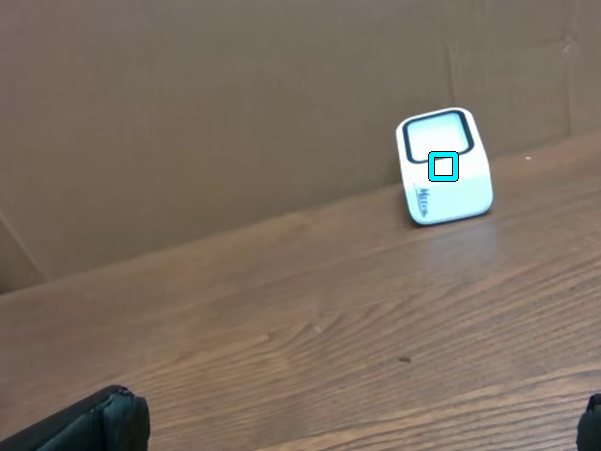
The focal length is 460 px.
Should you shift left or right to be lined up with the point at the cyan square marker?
Right.
